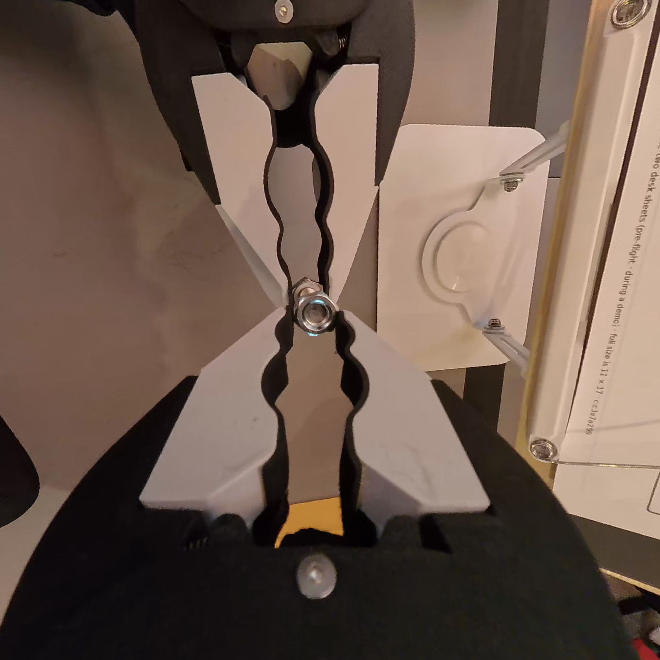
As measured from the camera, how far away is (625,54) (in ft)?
0.461

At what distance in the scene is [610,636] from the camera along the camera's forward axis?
0.154 feet

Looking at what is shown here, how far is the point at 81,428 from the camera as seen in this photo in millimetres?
292

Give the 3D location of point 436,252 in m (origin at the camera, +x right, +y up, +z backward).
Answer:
(0.099, 0.072, -0.324)

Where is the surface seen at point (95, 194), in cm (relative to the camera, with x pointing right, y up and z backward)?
(-18.6, 10.6, -26.1)

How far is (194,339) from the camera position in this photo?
11.82 inches

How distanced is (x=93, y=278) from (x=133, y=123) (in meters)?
0.125

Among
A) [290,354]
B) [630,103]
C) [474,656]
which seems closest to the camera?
[474,656]

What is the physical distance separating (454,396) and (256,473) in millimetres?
55

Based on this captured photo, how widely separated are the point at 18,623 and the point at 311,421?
30.4cm

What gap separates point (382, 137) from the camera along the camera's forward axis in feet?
0.453

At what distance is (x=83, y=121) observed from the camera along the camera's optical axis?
0.250 metres

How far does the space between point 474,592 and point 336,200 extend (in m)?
0.136

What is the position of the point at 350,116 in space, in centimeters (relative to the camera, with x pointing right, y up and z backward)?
(0.7, 8.1, -13.2)

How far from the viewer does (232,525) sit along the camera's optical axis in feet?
0.185

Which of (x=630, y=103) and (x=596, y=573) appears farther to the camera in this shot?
(x=630, y=103)

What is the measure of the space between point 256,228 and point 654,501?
23.5cm

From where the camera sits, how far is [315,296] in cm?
13.3

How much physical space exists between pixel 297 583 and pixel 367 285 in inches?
11.50

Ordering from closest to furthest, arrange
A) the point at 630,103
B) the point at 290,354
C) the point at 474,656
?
the point at 474,656
the point at 630,103
the point at 290,354

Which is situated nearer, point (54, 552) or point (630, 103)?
point (54, 552)

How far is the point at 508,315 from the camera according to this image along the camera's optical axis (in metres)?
0.361
